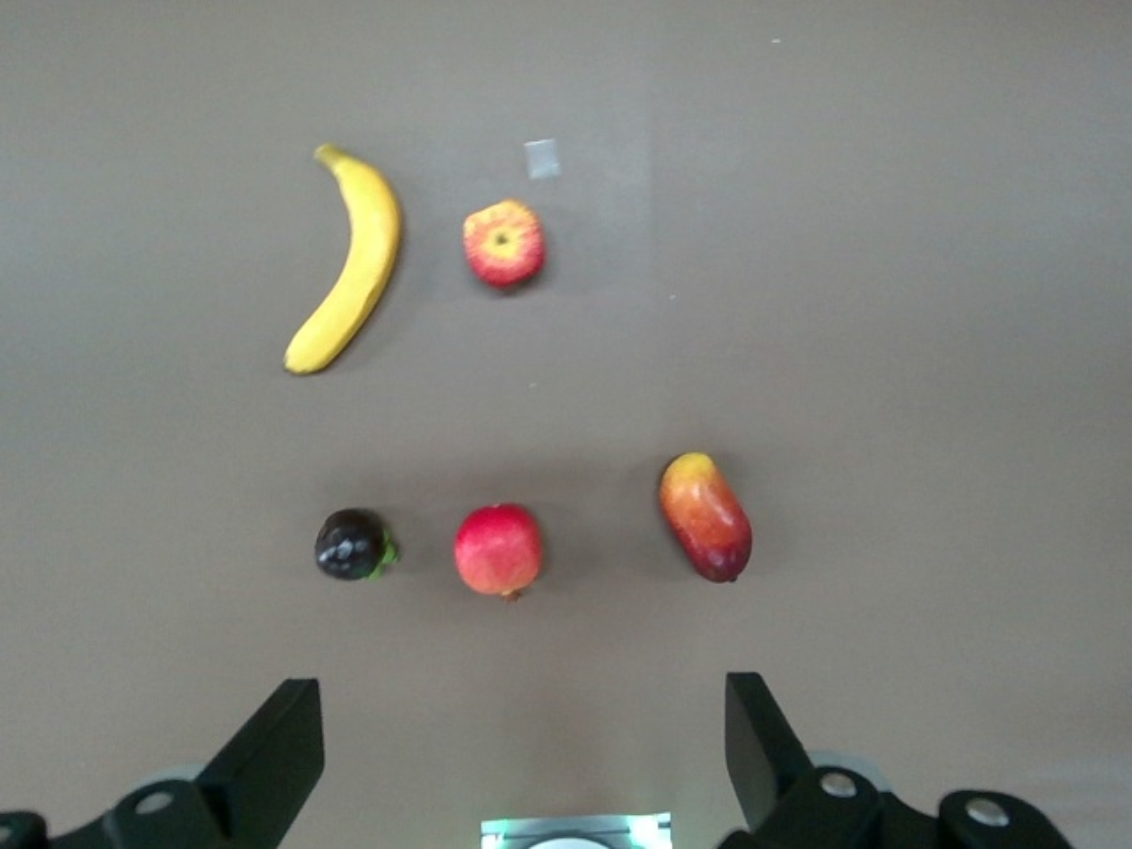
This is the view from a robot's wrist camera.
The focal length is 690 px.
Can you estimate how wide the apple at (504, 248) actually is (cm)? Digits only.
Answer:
6.3
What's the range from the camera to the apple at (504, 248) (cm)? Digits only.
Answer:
53.5
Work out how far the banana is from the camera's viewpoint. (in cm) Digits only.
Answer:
57.1
